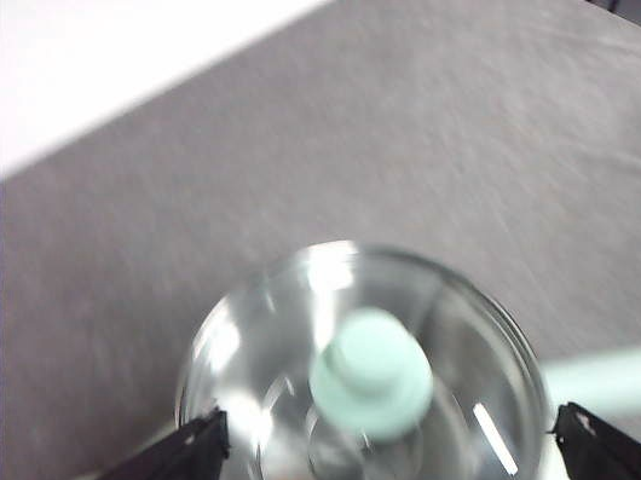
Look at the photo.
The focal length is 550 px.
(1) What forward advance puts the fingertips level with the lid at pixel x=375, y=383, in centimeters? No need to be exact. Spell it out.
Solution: Seven centimetres.
